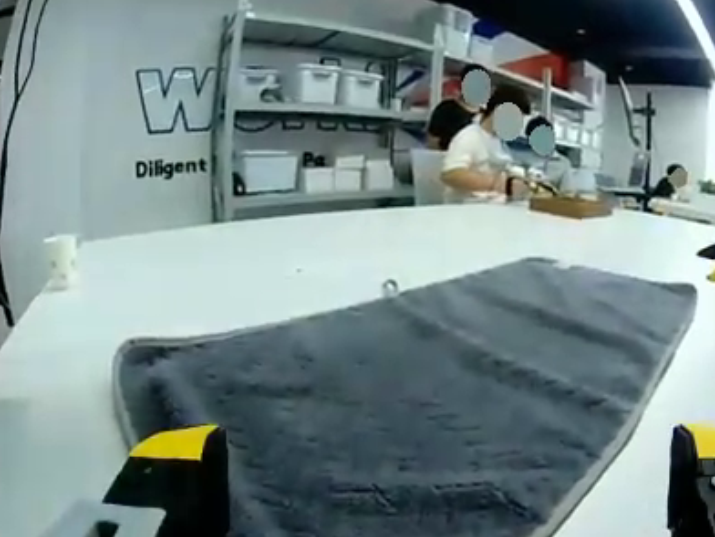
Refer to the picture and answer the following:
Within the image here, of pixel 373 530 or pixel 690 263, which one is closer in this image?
pixel 373 530

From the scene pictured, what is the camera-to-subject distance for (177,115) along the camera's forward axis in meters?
2.349

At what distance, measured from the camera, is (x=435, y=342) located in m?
0.360

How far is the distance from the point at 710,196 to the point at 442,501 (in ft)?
12.483

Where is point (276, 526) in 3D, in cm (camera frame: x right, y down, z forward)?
(-4.9, 12.8, 16.2)

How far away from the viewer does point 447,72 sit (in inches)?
120.78

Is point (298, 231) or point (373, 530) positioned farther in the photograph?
point (298, 231)

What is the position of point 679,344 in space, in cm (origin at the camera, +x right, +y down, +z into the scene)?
(35.3, 9.0, 31.5)

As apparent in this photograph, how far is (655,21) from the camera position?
104.00 inches

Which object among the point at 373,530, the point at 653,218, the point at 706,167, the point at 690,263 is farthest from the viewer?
the point at 706,167

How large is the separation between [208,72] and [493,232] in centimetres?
240.8

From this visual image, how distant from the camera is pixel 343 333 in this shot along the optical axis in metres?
0.388

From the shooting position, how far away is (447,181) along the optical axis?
178.6cm

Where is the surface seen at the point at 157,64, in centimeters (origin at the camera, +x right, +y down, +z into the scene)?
(-146.7, -134.8, 215.4)

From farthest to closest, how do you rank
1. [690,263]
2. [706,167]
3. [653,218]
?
[706,167]
[653,218]
[690,263]

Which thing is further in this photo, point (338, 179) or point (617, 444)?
point (338, 179)

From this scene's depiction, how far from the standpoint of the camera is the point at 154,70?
7.063ft

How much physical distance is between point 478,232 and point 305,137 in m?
2.275

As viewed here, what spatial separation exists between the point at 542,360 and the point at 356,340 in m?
0.177

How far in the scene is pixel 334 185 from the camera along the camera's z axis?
2741 millimetres

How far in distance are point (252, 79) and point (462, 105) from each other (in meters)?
1.348

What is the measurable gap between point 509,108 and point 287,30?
1515 mm

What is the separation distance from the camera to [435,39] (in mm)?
2505
